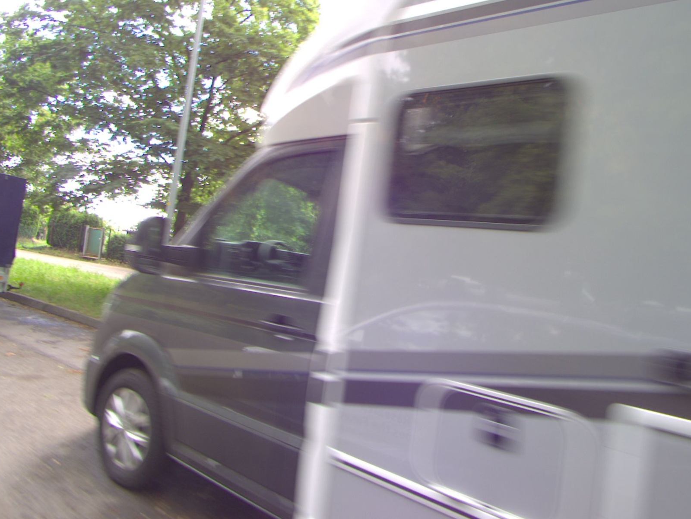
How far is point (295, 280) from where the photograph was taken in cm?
221

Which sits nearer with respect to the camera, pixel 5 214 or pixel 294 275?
pixel 294 275

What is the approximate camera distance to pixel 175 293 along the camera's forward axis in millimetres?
2577

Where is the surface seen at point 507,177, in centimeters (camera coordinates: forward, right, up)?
(168, 65, 31)

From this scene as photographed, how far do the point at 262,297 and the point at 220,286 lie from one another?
36 centimetres

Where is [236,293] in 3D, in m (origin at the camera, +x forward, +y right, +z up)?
(2.32, -0.58, -0.18)

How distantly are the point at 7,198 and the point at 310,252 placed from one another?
811 centimetres

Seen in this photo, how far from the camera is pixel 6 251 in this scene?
7.93m

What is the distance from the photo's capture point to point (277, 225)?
2.30 meters

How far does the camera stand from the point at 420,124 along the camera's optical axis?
1775mm

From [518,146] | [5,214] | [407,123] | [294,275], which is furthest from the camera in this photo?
[5,214]

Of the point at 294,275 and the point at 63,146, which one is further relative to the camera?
the point at 63,146

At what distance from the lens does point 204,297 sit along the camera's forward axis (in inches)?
95.7

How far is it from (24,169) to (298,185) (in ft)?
51.1

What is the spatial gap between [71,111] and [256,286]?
9194 millimetres

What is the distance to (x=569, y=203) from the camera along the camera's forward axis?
4.59 ft

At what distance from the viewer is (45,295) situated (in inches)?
354

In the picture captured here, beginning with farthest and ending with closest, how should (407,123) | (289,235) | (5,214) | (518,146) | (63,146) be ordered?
(63,146) > (5,214) > (289,235) > (407,123) > (518,146)

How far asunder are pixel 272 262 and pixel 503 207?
1.40m

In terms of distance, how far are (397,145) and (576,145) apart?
2.45 feet

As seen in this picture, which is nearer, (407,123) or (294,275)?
(407,123)

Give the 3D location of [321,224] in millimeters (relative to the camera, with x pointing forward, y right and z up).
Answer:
(2094, -113, 164)

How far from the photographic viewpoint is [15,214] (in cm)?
795
